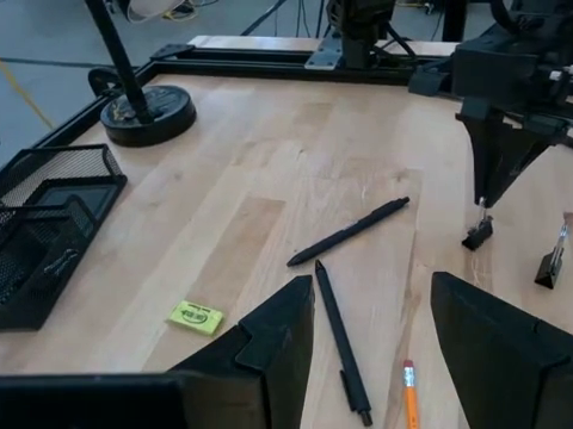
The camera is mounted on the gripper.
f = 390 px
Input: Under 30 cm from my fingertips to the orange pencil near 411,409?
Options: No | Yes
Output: Yes
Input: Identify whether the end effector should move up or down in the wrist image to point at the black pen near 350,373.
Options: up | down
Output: down
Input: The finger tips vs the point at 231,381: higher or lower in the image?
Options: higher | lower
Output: higher
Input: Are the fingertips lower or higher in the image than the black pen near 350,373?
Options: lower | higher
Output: higher
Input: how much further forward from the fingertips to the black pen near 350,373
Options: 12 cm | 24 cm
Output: 12 cm
